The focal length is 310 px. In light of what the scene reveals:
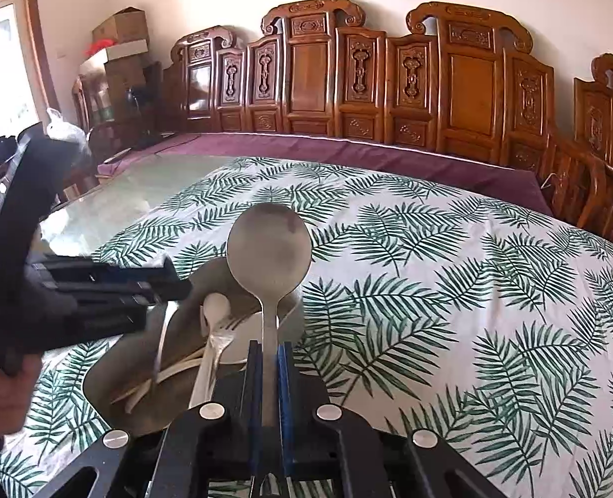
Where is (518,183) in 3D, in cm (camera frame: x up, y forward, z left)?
(24.0, 86.2, -73.6)

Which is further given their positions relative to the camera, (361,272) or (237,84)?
(237,84)

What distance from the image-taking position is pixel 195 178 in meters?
0.688

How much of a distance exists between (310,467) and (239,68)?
67.06 inches

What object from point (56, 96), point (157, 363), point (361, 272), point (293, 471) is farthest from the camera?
point (56, 96)

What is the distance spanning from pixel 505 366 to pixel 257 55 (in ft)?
5.222

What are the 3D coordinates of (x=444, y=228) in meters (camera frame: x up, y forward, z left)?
(0.035, 0.452, -0.219)

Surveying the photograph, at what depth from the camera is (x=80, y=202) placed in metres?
0.690

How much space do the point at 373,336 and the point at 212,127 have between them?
162.2 centimetres

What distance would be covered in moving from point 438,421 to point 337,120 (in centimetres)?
126.4

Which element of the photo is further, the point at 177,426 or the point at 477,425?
the point at 477,425

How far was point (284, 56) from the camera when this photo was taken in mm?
1260

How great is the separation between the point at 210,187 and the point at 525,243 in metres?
0.616

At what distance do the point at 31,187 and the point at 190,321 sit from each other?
9.49 inches

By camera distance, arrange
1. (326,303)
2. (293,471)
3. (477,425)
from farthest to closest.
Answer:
(326,303) → (477,425) → (293,471)

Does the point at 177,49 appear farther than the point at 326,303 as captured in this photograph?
Yes

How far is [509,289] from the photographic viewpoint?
13.19 inches

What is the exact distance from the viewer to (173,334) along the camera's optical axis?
0.289 meters

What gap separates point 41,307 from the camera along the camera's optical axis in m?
0.096

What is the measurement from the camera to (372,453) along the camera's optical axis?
6.2cm

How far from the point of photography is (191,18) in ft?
4.518

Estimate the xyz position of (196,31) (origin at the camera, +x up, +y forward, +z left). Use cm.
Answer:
(132.2, 141.4, 59.7)

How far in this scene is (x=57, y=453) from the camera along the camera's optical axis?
0.566 feet
